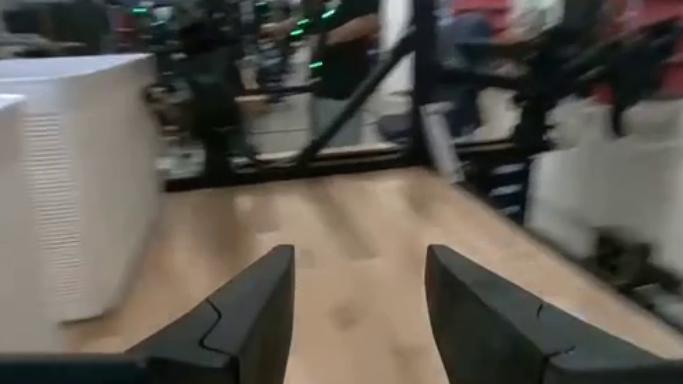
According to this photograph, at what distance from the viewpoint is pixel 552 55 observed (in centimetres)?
78.9

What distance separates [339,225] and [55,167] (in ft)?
1.095

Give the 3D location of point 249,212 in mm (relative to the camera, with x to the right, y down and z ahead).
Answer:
(-130, 29, 628)

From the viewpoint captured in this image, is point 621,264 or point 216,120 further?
point 216,120

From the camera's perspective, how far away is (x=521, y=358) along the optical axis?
6.6cm

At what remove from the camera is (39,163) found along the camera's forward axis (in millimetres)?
340

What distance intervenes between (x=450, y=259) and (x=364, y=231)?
0.464 m

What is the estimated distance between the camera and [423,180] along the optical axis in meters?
0.737

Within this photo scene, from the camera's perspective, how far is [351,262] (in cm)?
48.7

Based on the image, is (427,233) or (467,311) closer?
(467,311)

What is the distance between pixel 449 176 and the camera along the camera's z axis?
0.737 m

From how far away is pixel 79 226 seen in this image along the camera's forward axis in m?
0.369

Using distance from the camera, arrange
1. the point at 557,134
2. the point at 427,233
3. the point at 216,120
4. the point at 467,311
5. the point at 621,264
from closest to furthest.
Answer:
the point at 467,311 < the point at 621,264 < the point at 427,233 < the point at 216,120 < the point at 557,134

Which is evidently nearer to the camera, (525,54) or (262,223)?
(262,223)

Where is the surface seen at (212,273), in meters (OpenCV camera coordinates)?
(-0.138, 0.087, 0.471)

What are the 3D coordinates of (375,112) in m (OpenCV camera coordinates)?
(0.059, -0.142, 0.793)

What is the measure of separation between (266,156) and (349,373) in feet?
1.730

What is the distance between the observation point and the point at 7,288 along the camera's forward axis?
190mm

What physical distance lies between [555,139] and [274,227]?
0.594m

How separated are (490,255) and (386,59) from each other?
0.397 metres

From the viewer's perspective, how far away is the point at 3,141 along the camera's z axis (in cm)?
18.9

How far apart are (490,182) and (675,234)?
2.050 m

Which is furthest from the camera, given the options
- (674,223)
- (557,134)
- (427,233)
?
(674,223)
